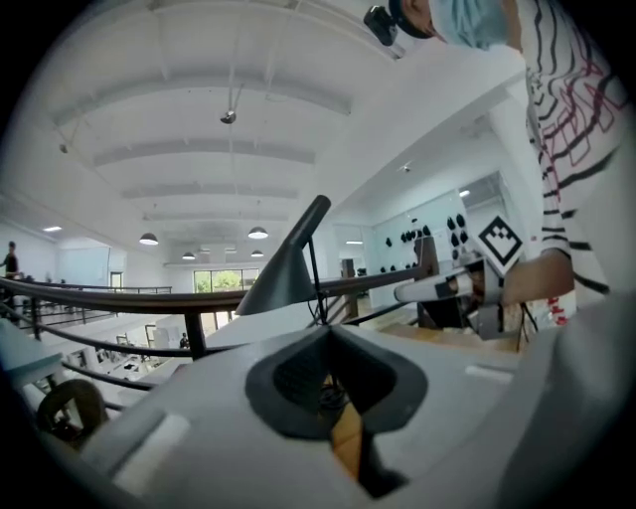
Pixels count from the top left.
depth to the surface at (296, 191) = 4.8 m
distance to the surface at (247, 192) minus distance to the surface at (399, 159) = 2.7 m
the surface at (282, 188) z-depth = 4.5 m
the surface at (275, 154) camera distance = 3.1 m
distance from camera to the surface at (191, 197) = 3.7 m
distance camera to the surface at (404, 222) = 3.6 m
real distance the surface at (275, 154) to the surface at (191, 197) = 3.2 m
